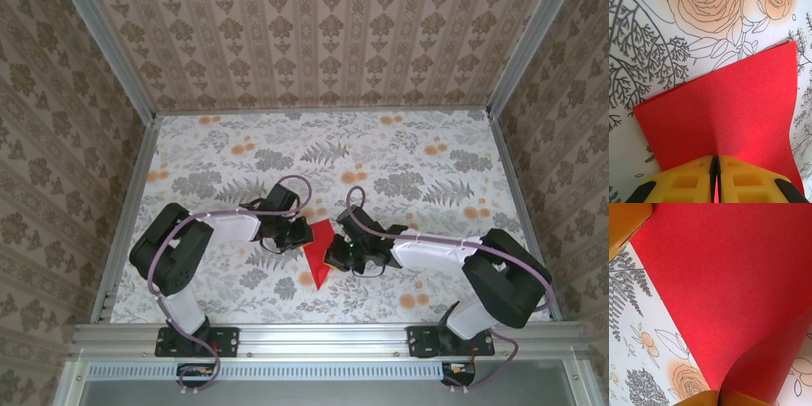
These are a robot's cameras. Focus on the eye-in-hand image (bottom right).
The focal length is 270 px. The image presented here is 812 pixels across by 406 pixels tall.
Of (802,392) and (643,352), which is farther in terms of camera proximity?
(643,352)

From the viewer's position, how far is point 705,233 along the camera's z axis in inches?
4.11

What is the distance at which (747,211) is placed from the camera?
90 millimetres

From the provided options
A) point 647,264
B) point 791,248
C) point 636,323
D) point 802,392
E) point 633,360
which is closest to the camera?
point 791,248

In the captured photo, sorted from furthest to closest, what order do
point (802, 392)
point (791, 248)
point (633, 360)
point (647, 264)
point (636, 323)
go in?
point (633, 360)
point (636, 323)
point (647, 264)
point (802, 392)
point (791, 248)

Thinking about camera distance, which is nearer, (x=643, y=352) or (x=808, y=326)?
(x=808, y=326)

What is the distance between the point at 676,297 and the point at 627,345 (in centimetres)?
7.7

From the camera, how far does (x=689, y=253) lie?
4.47 inches

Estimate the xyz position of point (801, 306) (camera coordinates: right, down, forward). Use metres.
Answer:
(0.032, 0.001, 0.093)

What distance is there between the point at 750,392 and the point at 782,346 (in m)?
0.020

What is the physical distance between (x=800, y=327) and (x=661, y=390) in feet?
0.400

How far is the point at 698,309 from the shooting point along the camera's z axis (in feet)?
0.408

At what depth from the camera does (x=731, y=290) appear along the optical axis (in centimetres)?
10.8

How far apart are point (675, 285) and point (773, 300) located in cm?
5.0

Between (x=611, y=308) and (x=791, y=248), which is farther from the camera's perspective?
(x=611, y=308)

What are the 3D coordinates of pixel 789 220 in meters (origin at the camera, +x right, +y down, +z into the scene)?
(0.025, -0.026, 0.083)

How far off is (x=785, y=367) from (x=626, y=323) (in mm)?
112

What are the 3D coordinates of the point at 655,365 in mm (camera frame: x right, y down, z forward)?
(-36, 40, 175)

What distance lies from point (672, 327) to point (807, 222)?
0.298 feet

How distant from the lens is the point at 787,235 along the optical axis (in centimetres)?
8.5

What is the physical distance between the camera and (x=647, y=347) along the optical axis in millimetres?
171

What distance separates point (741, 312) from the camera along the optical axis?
0.361 feet

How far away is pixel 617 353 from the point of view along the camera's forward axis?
0.202 metres
